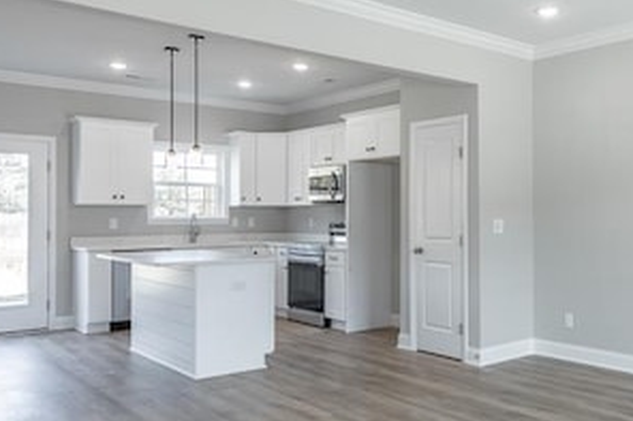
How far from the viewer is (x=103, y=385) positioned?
17.7ft

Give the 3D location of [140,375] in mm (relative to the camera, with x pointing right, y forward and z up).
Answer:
(-1374, 5690, -1343)

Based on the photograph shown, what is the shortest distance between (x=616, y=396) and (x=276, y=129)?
6.32 metres

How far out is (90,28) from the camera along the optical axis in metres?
5.75

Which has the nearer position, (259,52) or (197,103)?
(259,52)

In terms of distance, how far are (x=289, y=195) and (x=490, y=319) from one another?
417cm

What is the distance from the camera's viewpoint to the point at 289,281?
8347mm

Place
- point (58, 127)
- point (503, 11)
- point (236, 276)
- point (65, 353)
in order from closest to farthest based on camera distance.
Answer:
1. point (503, 11)
2. point (236, 276)
3. point (65, 353)
4. point (58, 127)

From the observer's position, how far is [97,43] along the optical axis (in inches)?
248

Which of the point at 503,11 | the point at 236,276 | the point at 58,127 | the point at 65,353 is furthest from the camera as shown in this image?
the point at 58,127

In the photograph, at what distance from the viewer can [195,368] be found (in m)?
5.45

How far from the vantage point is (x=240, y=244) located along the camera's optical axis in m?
9.09

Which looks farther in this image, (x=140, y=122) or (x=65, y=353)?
(x=140, y=122)

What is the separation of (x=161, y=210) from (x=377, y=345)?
11.9 feet

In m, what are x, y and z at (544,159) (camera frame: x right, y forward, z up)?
(2.09, 5.68, 0.47)

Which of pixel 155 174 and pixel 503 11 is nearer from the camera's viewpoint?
pixel 503 11

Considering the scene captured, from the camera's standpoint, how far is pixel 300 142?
8858 millimetres

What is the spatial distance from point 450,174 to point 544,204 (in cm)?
91

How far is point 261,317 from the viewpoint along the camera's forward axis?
5.75 meters

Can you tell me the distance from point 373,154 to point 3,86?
4038 mm

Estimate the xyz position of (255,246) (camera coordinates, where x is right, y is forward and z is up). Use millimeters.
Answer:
(-728, 8812, -479)

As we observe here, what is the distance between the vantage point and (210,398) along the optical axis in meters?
4.90

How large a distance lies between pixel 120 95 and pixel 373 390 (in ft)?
17.0
